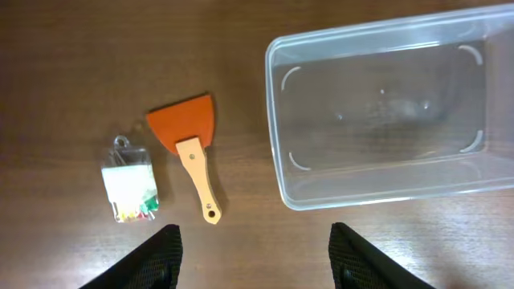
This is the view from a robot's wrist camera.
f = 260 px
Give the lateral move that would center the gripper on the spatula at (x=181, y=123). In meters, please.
0.109 left
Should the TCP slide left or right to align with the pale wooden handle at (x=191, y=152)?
left
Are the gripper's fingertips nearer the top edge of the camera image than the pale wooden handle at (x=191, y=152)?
no
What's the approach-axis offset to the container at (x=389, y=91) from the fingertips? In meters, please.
0.288
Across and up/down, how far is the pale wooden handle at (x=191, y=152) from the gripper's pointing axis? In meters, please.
0.094 left, 0.099 down
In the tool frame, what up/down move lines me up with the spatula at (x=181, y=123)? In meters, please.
0.062 down
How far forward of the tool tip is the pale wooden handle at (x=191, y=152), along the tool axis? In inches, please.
10.0
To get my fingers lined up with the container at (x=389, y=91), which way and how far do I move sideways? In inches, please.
7.2 right
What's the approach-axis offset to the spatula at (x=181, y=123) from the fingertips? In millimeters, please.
274
